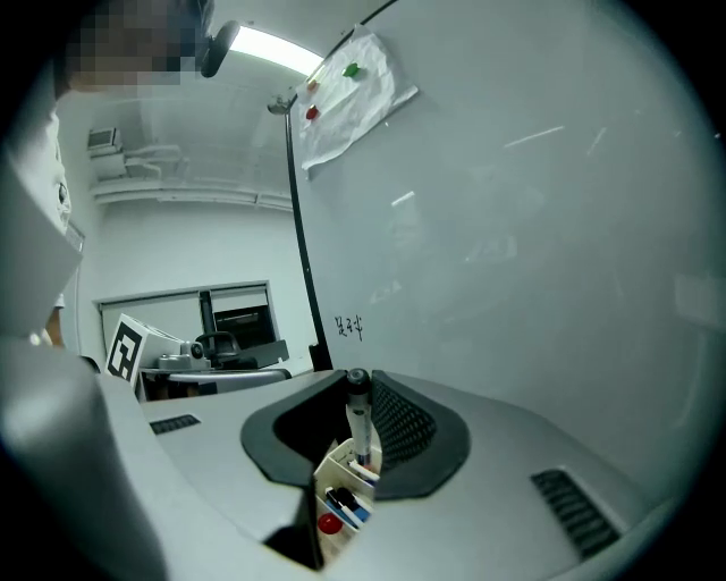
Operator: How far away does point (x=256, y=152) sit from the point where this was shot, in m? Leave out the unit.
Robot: 1.85
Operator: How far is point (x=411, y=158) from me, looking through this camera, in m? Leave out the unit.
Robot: 0.13
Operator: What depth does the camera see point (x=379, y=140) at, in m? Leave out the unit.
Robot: 0.15
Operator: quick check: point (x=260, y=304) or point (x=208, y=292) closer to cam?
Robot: point (x=208, y=292)
